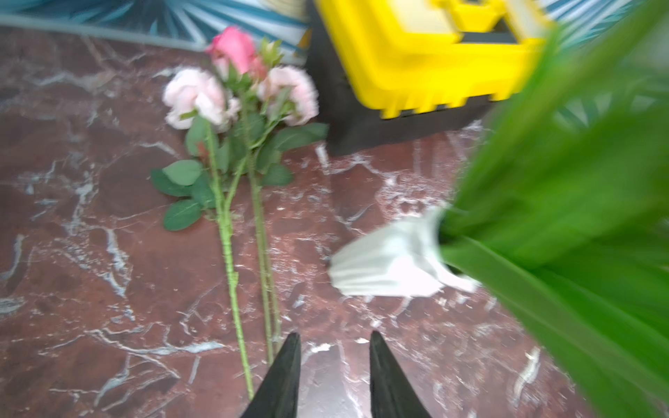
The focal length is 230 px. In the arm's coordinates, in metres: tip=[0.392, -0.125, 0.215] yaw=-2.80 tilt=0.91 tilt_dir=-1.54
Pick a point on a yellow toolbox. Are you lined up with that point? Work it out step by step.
Yellow toolbox: at (426, 54)
Spot straight below the gripper: (269, 319)
Offset right in the image ≈ 0.096 m
Offset up in the image ≈ 0.216 m
Image right, in the arm's axes = (cos(yaw), sin(yaw)) = (cos(-2.80), sin(-2.80)) = (-0.942, -0.335)
Image up, in the arm's axes = (-sin(yaw), cos(yaw)) = (0.335, -0.942)
Move = offset right × image right + offset up × image up = 0.096 × (-0.942, -0.335) + 0.216 × (0.335, -0.942) = (-0.018, -0.236) m
Goal = tip + move = (0.392, -0.125) + (-0.018, -0.236) = (0.374, -0.361) m
Length of the move = √((-0.018)² + (-0.236)²) = 0.237 m
Lined up (within 0.02 m)? 0.237 ≥ 0.02, so no
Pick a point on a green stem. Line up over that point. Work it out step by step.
Green stem: at (224, 222)
Spot straight below the gripper: (269, 319)
Offset right in the image ≈ -0.063 m
Offset up in the image ≈ 0.095 m
Image right, in the arm's axes = (cos(yaw), sin(yaw)) = (cos(-2.80), sin(-2.80)) = (-0.942, -0.335)
Image up, in the arm's axes = (-sin(yaw), cos(yaw)) = (0.335, -0.942)
Move = offset right × image right + offset up × image up = -0.063 × (-0.942, -0.335) + 0.095 × (0.335, -0.942) = (0.091, -0.068) m
Goal = tip + move = (0.392, -0.125) + (0.091, -0.068) = (0.483, -0.193) m
Length of the move = √(0.091² + (-0.068)²) = 0.114 m
Lined up already (within 0.02 m)? 0.114 ≥ 0.02, so no
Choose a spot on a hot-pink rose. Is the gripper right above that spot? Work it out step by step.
Hot-pink rose: at (231, 45)
Spot straight below the gripper: (269, 319)
Offset right in the image ≈ -0.080 m
Offset up in the image ≈ 0.262 m
Image right, in the arm's axes = (cos(yaw), sin(yaw)) = (cos(-2.80), sin(-2.80)) = (-0.942, -0.335)
Image up, in the arm's axes = (-sin(yaw), cos(yaw)) = (0.335, -0.942)
Move = offset right × image right + offset up × image up = -0.080 × (-0.942, -0.335) + 0.262 × (0.335, -0.942) = (0.163, -0.220) m
Goal = tip + move = (0.392, -0.125) + (0.163, -0.220) = (0.555, -0.345) m
Length of the move = √(0.163² + (-0.220)²) = 0.274 m
Lined up (within 0.02 m)? 0.274 ≥ 0.02, so no
